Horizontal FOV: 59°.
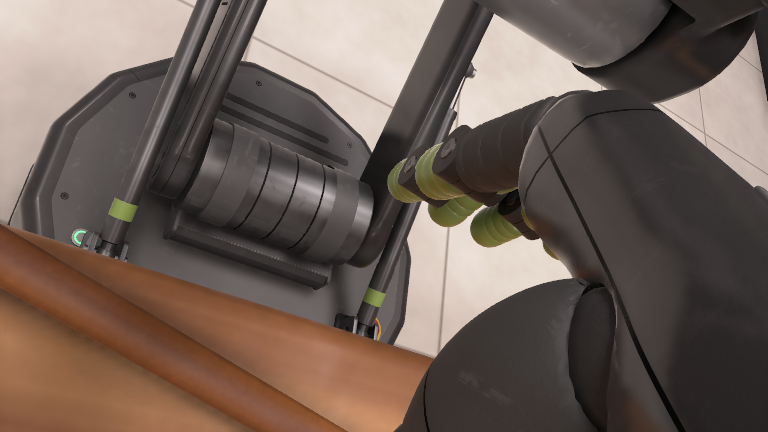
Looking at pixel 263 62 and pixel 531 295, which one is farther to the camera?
pixel 263 62

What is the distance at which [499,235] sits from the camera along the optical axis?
225 millimetres

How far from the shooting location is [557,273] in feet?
5.119

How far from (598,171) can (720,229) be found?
25mm

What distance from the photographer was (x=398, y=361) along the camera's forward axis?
0.287 m

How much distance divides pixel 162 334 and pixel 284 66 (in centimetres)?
114.6

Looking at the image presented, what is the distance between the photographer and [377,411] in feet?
0.893

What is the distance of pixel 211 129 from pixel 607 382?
71.2cm

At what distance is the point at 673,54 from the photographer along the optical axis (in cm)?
46.3

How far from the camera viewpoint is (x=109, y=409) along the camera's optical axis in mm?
217

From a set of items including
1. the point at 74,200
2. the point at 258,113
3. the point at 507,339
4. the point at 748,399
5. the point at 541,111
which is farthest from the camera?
the point at 258,113

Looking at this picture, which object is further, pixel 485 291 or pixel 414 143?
pixel 485 291

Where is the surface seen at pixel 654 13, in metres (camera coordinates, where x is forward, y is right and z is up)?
(0.451, 0.180, 0.135)

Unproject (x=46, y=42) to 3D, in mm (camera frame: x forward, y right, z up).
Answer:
(1059, -528, 271)

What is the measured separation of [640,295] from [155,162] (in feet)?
2.448

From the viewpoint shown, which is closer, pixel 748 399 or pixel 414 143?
pixel 748 399

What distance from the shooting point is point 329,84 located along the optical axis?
1360 mm

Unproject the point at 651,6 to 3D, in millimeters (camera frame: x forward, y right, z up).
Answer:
(448, 177, 139)

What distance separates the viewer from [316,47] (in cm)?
137.3

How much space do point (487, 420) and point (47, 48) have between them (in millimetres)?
1137

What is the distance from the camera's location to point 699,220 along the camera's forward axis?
0.093 m

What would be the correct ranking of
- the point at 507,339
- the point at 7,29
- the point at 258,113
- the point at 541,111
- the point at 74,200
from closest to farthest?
1. the point at 507,339
2. the point at 541,111
3. the point at 74,200
4. the point at 258,113
5. the point at 7,29

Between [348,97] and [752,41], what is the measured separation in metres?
2.058
